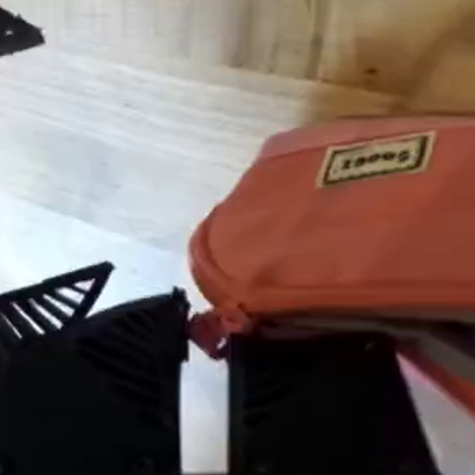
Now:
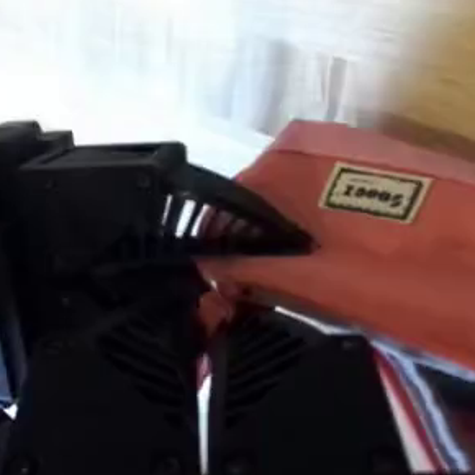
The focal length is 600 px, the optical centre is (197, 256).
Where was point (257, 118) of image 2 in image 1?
[223, 53]
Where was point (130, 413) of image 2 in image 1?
on the gripper
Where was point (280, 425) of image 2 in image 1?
on the gripper
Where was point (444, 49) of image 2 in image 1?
out of view
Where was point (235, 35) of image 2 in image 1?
out of view
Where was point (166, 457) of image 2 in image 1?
on the gripper
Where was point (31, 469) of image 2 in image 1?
on the gripper
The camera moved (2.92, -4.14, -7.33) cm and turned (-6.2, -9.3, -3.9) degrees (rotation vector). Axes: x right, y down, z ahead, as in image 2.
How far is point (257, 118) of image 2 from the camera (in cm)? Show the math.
Match in image 1: (223, 53)
Lens distortion: small
With the camera's turn undone = (223, 53) rotated by (6.2, 9.3, 3.9) degrees = (343, -22)
Shift in y = -22 - 118 = -140 px
Pixels from centre = -22 - 256 = -278 px
Depth = (focal length * move down - pixels from centre * move ahead) / shift = (600 * (-4.14) - (-278) * (-7.33)) / (-140) = (-2484 - 2037.74) / (-140) = -4521.74 / (-140) = 32.3 cm
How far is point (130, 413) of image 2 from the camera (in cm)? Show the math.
Match in image 1: it moves with the camera, so can't triangulate
Depth by eye ≈ 12.1 cm
